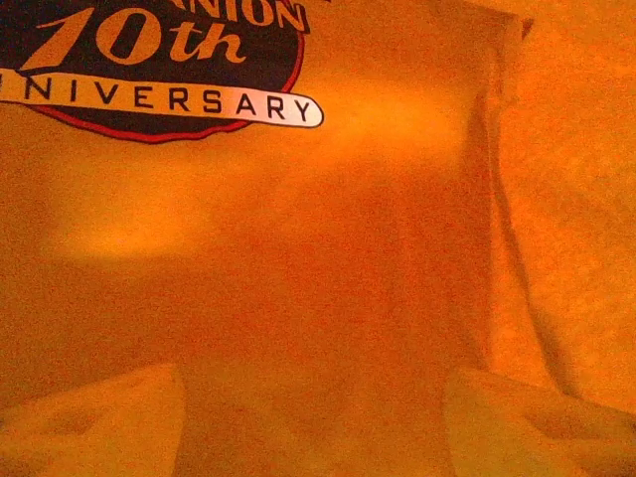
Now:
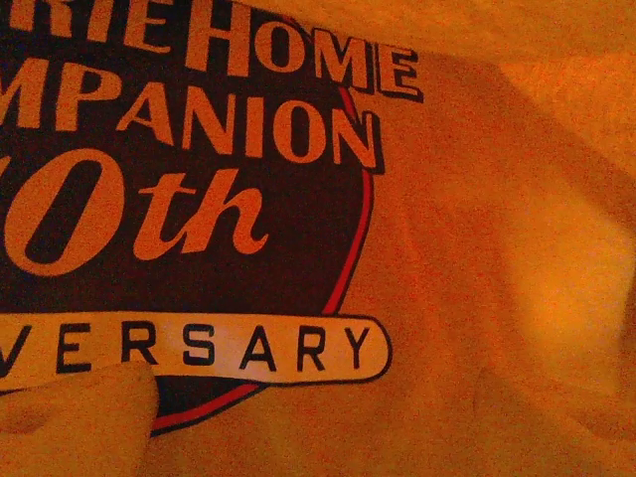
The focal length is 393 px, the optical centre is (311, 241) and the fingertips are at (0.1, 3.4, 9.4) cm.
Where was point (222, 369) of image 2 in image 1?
[226, 114]
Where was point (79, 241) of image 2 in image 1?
[138, 50]
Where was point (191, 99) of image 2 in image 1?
out of view
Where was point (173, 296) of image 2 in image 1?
[195, 77]
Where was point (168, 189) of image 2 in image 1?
[186, 29]
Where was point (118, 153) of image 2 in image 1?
[155, 11]
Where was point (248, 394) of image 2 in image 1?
[242, 124]
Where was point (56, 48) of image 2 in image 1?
out of view
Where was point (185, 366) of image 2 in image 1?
[205, 112]
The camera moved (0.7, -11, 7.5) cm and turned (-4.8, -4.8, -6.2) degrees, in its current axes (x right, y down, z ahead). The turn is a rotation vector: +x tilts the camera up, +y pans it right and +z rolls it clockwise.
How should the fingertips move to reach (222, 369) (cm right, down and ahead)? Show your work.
In image 1: (226, 114)
Lens distortion: small
Corrected for the turn = (226, 114) rotated by (4.8, 4.8, 6.2) degrees = (274, 72)
Disparity in y = 72 − 369 = -297 px
Pixels from centre = 72 − 241 = -169 px
Depth = (focal length × move down − pixels from centre × move ahead) / disparity = (393 × (-11) − (-169) × 7.5) / (-297) = (-4323 − (-1267.5)) / (-297) = -3055.5 / (-297) = 10.3 cm
Right of the camera = (x − centre x) × depth / focal length = (222 − 311) × 10.3 / 393 = -2.3 cm
Down from the camera = (y − centre y) × depth / focal length = (369 − 241) × 10.3 / 393 = 3.4 cm
From the fingertips = (right, down, depth) − fingertips = (-2.3, 3.4, 10.3) − (0.1, 3.4, 9.4) = (-2.4, 0.0, 0.9) cm
Is that point where the fingertips would close? maybe
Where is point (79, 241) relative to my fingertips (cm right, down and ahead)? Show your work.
In image 1: (138, 50)
Lens distortion: small
Corrected for the turn = (138, 50) rotated by (4.8, 4.8, 6.2) degrees = (192, -2)
Disparity in y = -2 − 241 = -243 px
Pixels from centre = -2 − 241 = -243 px
Depth = (focal length × move down − pixels from centre × move ahead) / disparity = (393 × (-11) − (-243) × 7.5) / (-243) = (-4323 − (-1822.5)) / (-243) = -2500.5 / (-243) = 10.3 cm
Right of the camera = (x − centre x) × depth / focal length = (79 − 311) × 10.3 / 393 = -6.1 cm
Down from the camera = (y − centre y) × depth / focal length = (241 − 241) × 10.3 / 393 = 0.0 cm
From the fingertips = (right, down, depth) − fingertips = (-6.1, 0.0, 10.3) − (0.1, 3.4, 9.4) = (-6.2, -3.4, 0.9) cm
Is that point where the fingertips would close? no
